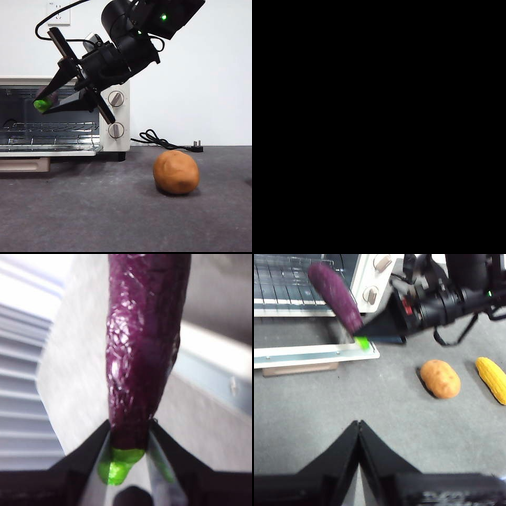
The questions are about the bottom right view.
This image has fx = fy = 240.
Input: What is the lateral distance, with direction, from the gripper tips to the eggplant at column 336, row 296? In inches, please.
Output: 1.4in left.
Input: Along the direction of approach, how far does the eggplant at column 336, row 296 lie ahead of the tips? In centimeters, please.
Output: 28.3cm.
